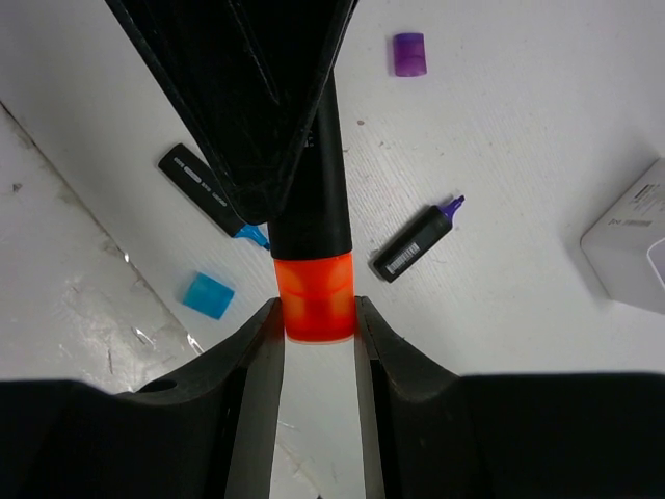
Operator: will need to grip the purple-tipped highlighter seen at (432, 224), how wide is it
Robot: 3cm.
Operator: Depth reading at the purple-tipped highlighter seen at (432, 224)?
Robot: 35cm.
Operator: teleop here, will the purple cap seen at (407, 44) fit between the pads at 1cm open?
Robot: No.
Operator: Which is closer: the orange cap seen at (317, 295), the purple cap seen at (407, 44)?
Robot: The orange cap.
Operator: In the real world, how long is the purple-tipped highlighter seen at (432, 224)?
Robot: 10cm.
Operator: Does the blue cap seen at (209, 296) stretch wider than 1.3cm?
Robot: Yes.
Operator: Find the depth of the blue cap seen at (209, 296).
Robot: 31cm.
